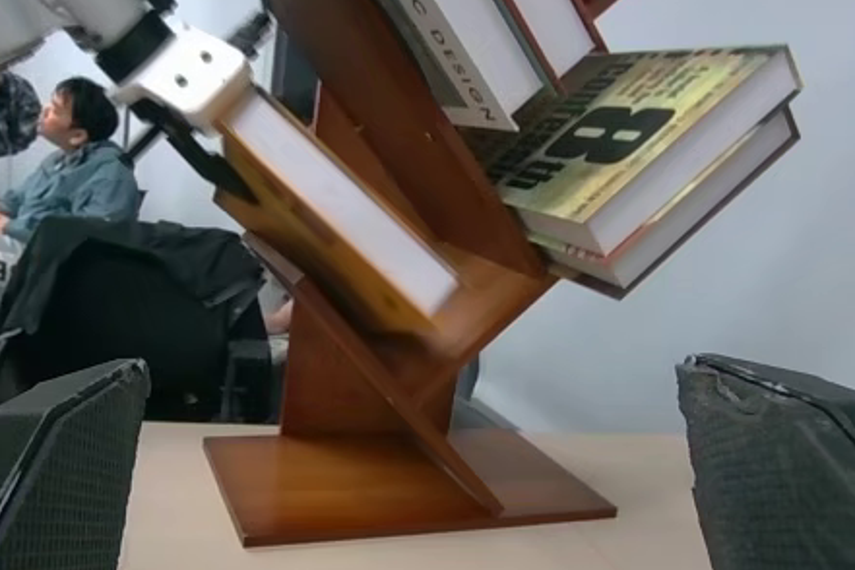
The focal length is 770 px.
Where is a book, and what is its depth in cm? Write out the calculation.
Location: (646, 119)
Edge pixels: (522, 220), (723, 49)
Size in the image = √((723 - 522)² + (220 - 49)²) = 264 px
Actual size ≈ 15.1 cm
Distance from the camera = focal length · actual size / size in the image = 770 · 15.1 / 264 = 44.0 cm
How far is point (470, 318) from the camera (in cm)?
53.1
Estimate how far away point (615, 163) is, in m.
0.439
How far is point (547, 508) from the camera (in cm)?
56.2
